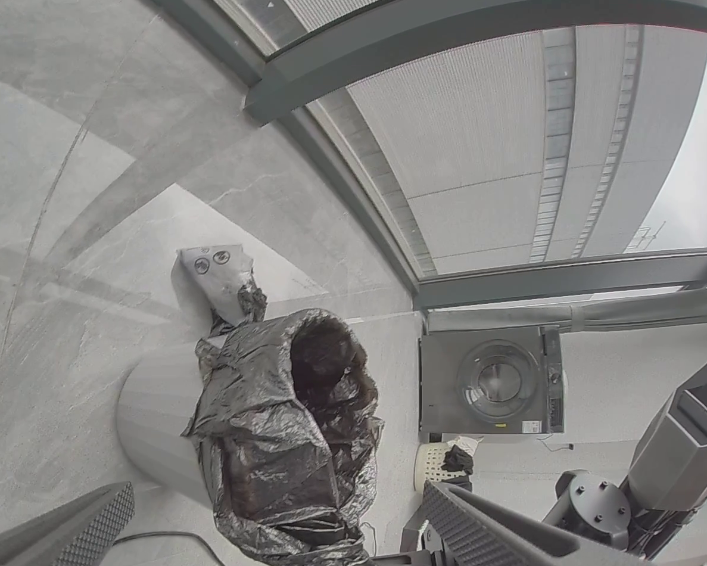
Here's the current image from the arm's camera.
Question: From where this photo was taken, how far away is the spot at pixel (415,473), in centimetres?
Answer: Approximately 149.8 centimetres.

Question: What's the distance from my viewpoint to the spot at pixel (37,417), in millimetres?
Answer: Approximately 184 millimetres.

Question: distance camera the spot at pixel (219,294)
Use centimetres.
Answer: It's 41.6 centimetres away.

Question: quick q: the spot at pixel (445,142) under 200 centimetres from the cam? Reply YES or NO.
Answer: YES

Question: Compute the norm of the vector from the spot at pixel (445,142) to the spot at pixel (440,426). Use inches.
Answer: Somewhere around 55.7 inches.

